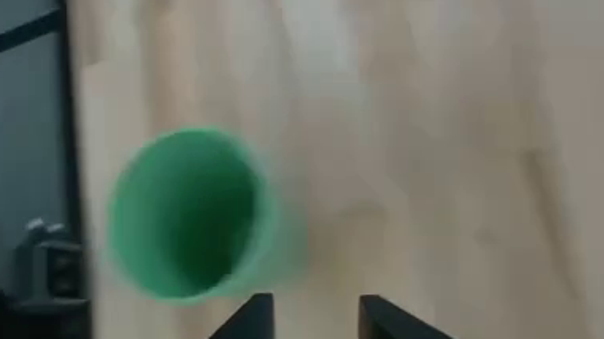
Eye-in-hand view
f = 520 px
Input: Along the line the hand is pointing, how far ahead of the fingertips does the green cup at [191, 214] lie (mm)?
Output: 202mm forward.
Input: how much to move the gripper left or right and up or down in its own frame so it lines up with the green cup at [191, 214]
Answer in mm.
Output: Move the gripper 65mm left and 47mm down.
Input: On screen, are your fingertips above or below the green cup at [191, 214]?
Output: In the photo, the fingertips are below the green cup at [191, 214].
